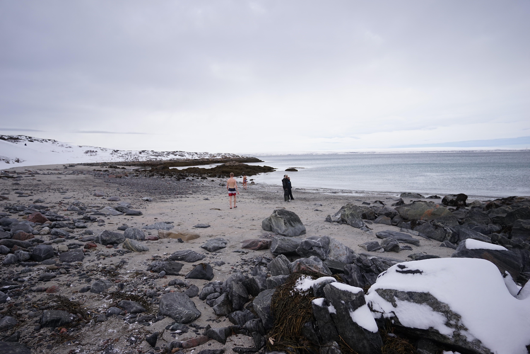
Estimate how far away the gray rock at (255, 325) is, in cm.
283.0
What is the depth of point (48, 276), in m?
3.661
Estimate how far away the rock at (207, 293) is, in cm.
332.8
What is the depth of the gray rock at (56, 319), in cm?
295.3
